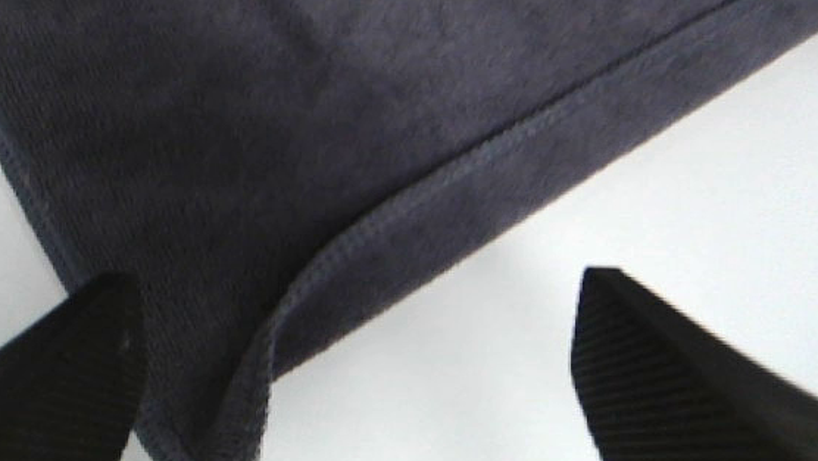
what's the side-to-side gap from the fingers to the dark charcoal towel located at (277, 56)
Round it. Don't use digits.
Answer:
two centimetres to the left
